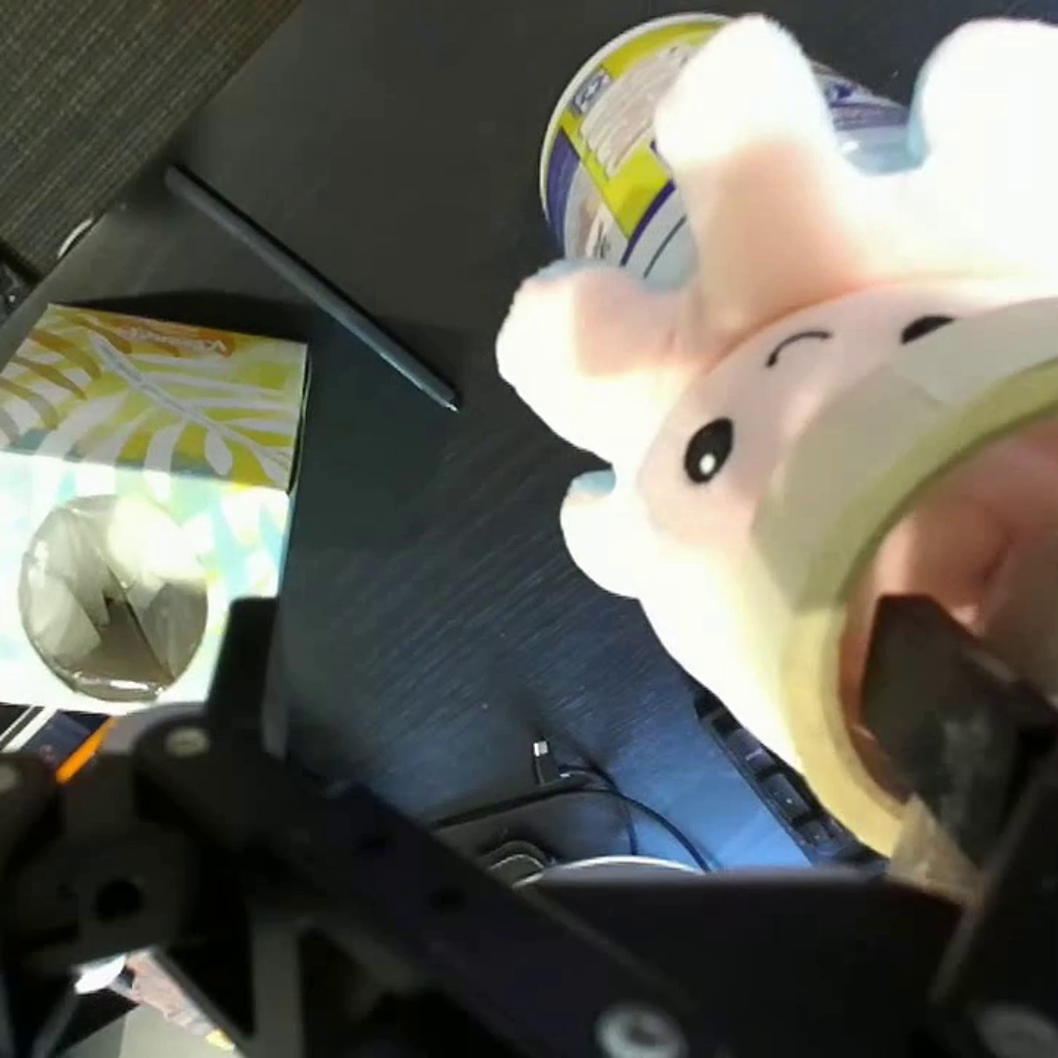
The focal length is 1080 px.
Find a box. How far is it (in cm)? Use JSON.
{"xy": [121, 450], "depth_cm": 36.8}
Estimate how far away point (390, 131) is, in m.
0.42
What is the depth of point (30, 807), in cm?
10.3
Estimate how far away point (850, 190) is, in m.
0.20
